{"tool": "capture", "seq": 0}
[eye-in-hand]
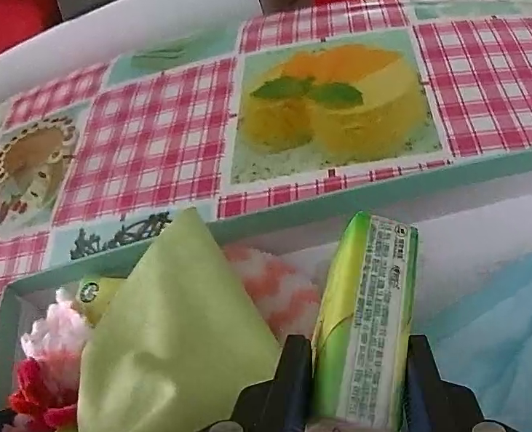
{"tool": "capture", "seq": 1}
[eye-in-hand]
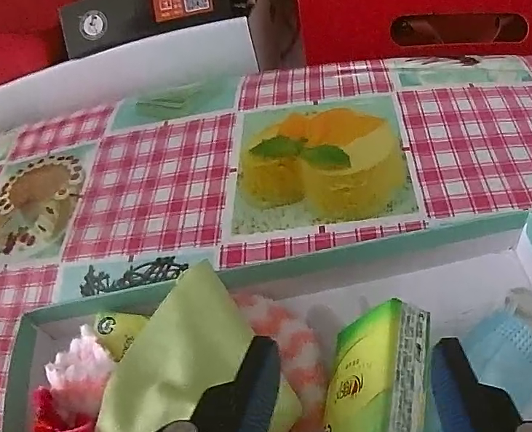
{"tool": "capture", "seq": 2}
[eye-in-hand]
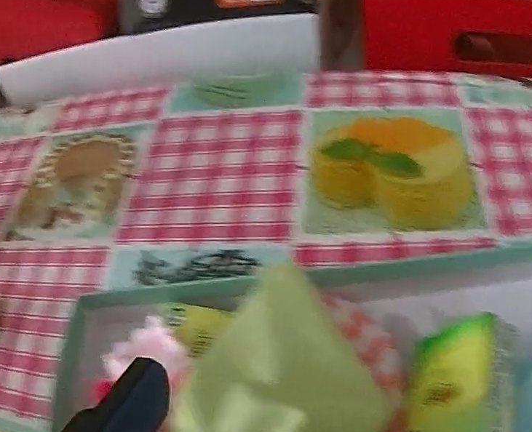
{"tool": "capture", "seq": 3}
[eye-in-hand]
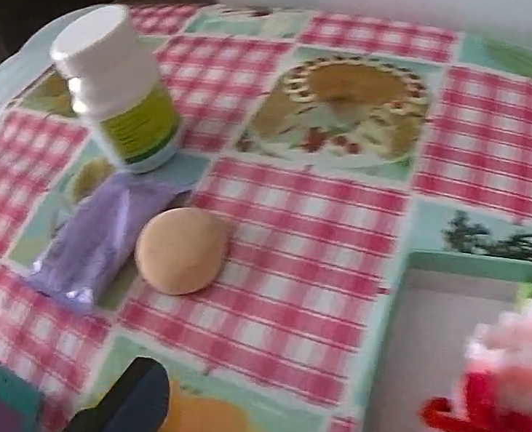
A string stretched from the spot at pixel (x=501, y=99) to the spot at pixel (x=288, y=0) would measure 26.0 cm.
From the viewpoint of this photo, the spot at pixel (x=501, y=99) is 26.6 cm away.
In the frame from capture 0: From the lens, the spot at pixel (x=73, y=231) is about 26.5 cm away.
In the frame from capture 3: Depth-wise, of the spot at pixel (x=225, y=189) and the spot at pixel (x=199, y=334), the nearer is the spot at pixel (x=199, y=334).
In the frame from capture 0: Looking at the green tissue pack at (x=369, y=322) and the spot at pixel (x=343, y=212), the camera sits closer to the green tissue pack at (x=369, y=322).
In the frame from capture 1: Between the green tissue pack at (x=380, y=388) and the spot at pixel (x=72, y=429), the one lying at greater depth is the spot at pixel (x=72, y=429).
